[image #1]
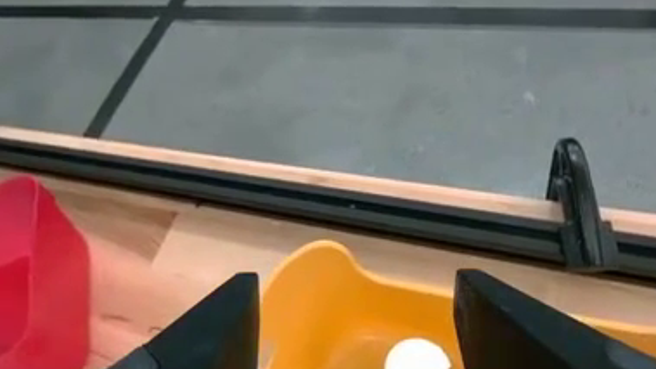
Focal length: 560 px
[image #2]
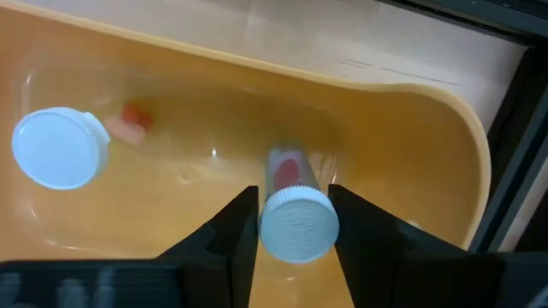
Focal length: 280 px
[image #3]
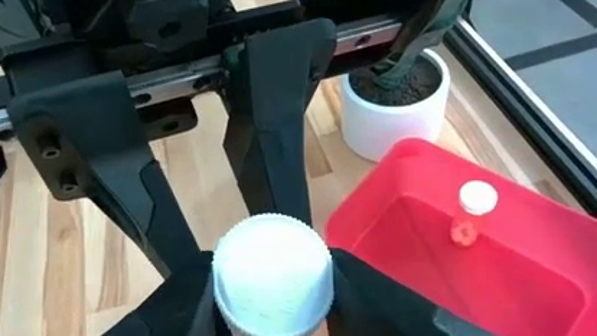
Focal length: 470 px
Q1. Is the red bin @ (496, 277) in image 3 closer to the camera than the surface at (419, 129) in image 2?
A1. no

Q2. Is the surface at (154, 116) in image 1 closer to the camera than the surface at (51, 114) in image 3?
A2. no

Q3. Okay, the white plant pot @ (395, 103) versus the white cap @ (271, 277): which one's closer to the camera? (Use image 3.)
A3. white cap

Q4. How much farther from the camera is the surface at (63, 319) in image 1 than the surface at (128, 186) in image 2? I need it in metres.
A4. 0.17

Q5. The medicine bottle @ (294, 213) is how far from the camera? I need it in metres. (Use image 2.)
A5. 0.09

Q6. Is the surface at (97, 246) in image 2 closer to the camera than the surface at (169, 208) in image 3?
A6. no

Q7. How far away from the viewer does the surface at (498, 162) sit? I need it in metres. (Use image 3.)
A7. 0.48

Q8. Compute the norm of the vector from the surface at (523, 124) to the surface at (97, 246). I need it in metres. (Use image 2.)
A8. 0.25

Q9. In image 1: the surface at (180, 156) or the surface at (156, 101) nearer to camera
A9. surface at (180, 156)

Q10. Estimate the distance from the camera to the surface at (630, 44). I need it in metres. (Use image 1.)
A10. 1.40

